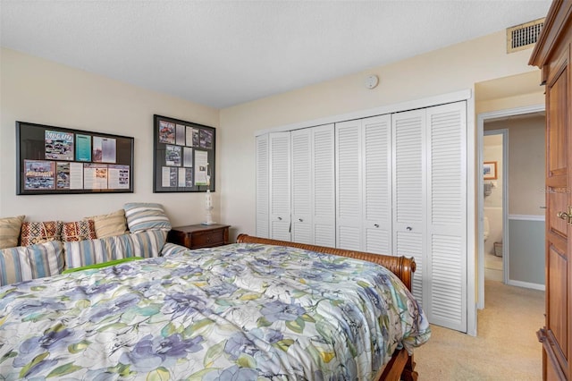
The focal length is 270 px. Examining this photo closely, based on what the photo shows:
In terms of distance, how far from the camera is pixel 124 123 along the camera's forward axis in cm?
323

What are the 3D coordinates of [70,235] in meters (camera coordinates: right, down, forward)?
(-2.09, 0.44, 2.60)

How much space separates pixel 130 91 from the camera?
3.28 meters

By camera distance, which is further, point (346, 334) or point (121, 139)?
point (121, 139)

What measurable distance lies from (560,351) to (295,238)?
2583 mm

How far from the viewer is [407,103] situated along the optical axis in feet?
8.85

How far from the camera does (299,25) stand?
2162 mm

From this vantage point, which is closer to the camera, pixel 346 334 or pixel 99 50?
pixel 346 334

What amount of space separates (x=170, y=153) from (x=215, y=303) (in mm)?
2945

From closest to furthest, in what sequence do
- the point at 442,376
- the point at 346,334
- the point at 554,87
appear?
the point at 346,334, the point at 554,87, the point at 442,376

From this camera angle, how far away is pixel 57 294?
1309 millimetres

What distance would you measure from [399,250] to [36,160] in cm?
368

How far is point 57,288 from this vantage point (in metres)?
1.38

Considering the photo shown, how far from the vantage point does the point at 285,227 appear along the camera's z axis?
364 cm

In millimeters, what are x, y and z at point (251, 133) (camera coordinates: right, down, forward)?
(-515, -849, 4016)

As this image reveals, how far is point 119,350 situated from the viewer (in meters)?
0.85

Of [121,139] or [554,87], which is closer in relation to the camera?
[554,87]

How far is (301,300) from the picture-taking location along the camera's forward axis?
45.9 inches

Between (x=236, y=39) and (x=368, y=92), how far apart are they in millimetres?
1507

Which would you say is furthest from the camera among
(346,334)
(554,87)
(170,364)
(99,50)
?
(99,50)

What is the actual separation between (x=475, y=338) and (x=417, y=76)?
2.49 m

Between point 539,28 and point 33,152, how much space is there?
177 inches

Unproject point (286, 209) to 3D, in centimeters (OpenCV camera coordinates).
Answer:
(1, 26, 363)
